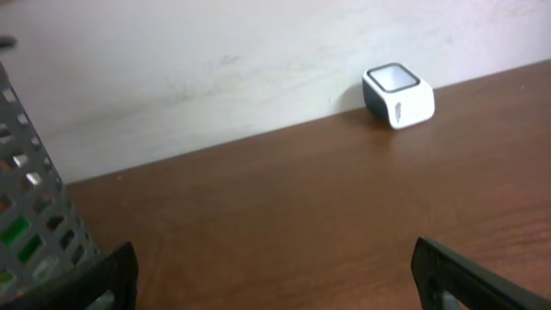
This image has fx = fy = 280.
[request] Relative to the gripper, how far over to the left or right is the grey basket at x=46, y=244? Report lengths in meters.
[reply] 0.203 m to the left.
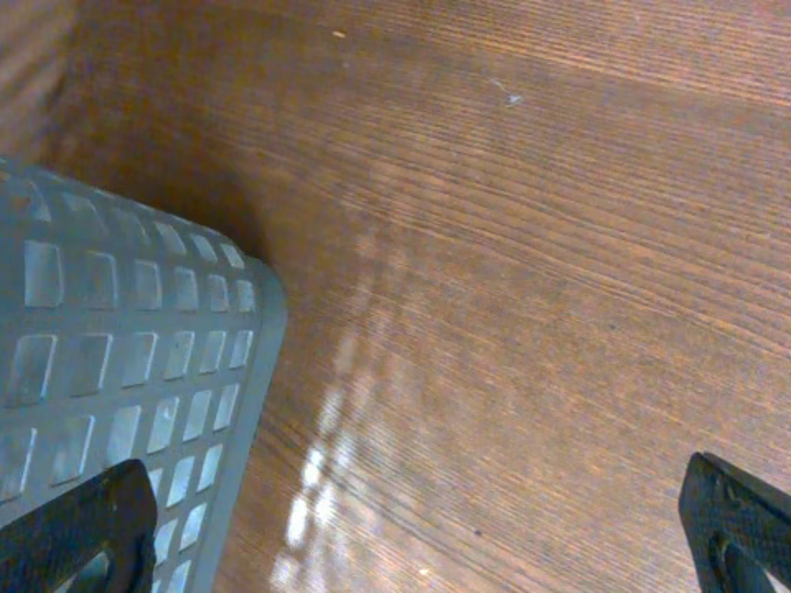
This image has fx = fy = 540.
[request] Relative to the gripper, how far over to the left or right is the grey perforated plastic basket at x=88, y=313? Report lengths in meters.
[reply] 0.123 m to the left.
